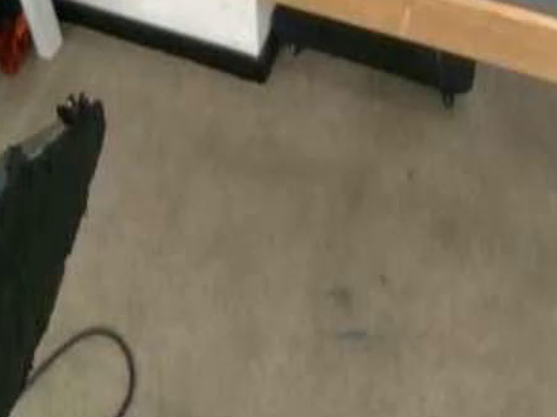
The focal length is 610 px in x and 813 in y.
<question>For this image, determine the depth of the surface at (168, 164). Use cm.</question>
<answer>Estimated at 126.3 cm.</answer>
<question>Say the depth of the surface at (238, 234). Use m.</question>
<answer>The surface at (238, 234) sits about 1.190 m away.</answer>
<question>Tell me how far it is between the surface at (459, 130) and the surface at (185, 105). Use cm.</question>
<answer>Best guess: 59.1 cm.</answer>
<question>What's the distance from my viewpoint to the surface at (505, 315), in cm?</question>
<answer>Approximately 111.1 cm.</answer>
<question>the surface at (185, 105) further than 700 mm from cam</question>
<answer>yes</answer>
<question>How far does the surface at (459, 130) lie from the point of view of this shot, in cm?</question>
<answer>Somewhere near 129.3 cm.</answer>
